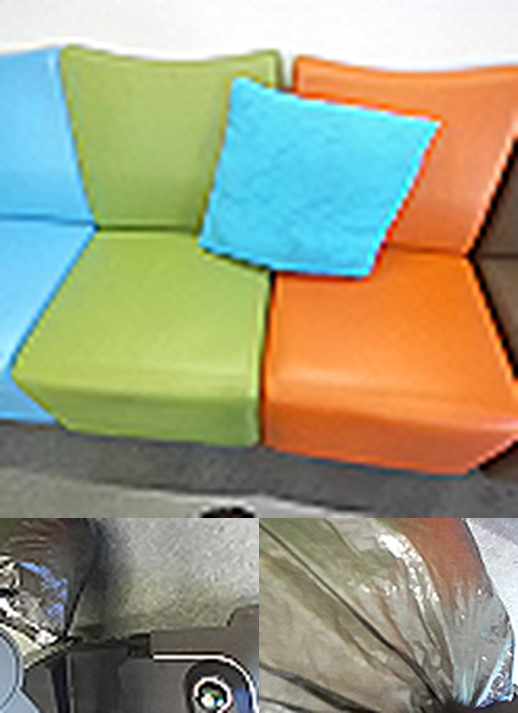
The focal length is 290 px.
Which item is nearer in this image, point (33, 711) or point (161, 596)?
point (33, 711)

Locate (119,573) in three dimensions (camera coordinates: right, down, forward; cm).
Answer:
(-2.5, -11.1, 78.0)

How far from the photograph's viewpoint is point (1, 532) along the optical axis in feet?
2.161

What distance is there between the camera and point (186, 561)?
668 mm

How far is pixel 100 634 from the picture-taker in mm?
870

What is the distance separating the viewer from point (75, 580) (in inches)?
26.86

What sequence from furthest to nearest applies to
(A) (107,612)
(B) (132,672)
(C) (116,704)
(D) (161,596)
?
(A) (107,612) → (D) (161,596) → (C) (116,704) → (B) (132,672)

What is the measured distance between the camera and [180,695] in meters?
0.440

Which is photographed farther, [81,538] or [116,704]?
[81,538]

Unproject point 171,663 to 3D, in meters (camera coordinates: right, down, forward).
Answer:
(0.065, 0.075, 0.445)

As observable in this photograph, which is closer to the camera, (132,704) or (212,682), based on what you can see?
(212,682)

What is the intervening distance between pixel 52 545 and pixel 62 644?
26.2 centimetres

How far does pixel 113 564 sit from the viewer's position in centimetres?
78.5

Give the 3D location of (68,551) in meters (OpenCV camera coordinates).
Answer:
(-0.136, -0.144, 0.659)

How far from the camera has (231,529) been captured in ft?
1.971

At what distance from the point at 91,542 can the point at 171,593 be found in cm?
22.8

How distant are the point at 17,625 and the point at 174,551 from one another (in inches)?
15.92

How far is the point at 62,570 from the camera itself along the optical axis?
2.164 feet

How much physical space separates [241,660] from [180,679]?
0.097m

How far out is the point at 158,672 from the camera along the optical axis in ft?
1.514

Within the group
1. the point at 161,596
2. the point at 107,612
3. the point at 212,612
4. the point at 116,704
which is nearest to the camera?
the point at 116,704

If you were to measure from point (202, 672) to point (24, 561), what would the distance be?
448mm

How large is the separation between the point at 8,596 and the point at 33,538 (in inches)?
5.40
